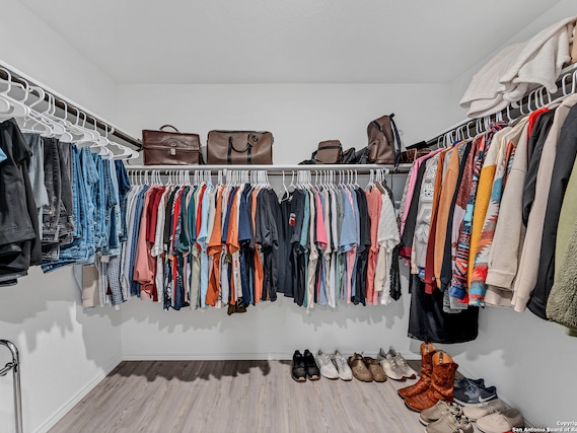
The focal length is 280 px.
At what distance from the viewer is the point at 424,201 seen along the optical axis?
1.77m

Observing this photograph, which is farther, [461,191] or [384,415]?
[384,415]

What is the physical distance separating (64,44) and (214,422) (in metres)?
2.68

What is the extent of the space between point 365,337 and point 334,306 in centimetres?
67

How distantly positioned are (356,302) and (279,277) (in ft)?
2.00

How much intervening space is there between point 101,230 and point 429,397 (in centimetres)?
233

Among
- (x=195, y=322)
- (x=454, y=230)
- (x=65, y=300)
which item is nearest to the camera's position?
(x=454, y=230)

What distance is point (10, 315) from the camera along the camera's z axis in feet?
4.64

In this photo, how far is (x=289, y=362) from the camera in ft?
8.09

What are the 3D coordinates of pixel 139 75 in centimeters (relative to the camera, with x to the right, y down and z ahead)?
(-126, -119, 231)

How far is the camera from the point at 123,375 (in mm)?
2227

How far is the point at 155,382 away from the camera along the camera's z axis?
7.02 ft

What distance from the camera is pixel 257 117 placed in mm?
2500

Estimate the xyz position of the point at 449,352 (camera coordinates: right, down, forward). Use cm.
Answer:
(138, 117, 251)

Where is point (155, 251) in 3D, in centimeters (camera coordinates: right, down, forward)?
(-93, 25, 193)

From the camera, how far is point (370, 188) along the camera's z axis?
7.29 ft

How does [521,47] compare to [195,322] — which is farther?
[195,322]

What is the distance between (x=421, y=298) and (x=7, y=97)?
96.5 inches

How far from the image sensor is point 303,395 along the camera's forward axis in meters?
2.02

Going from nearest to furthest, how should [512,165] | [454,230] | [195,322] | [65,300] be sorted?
1. [512,165]
2. [454,230]
3. [65,300]
4. [195,322]

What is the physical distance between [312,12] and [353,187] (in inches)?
46.0

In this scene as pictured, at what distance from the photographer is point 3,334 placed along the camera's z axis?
54.1 inches

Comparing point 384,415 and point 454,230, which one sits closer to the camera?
point 454,230
